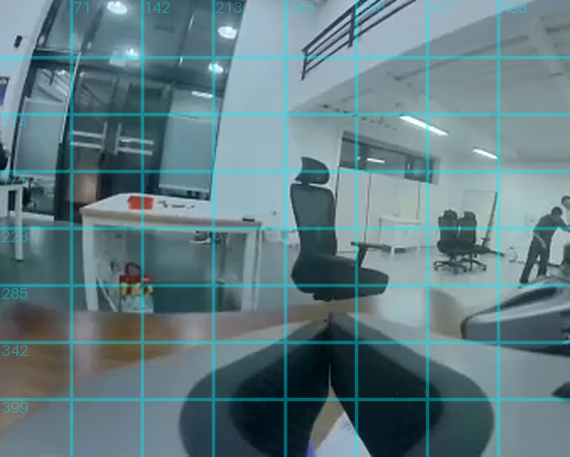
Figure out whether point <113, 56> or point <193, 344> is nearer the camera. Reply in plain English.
Point <193, 344> is in front.
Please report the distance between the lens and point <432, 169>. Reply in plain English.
6.10 metres, roughly.
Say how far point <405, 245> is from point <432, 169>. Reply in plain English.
~2.45 metres
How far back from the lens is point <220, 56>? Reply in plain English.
I'd say 3.88 metres.
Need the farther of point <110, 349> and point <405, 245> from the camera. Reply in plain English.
I think point <405, 245>.
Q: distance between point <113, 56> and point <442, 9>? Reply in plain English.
Roughly 4.68 metres.
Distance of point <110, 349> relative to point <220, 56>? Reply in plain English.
4.85 metres
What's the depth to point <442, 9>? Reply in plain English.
I'd say 1.47 metres.
